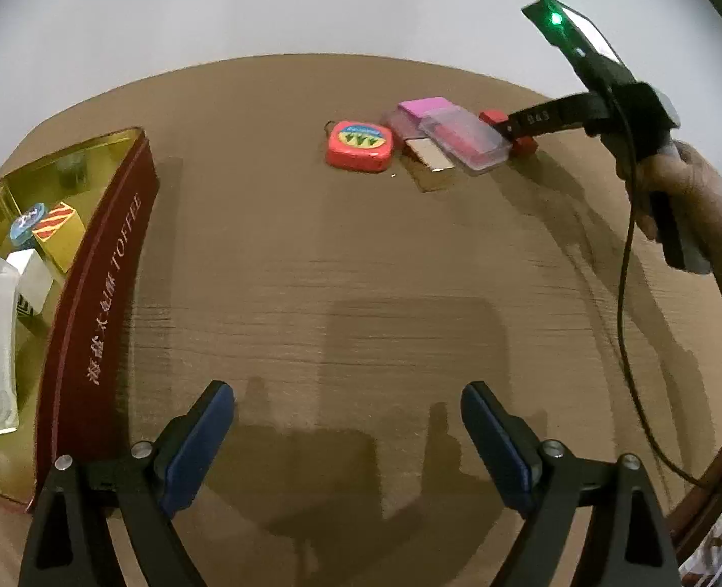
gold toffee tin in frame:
Yes
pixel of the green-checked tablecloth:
Green-checked tablecloth not found
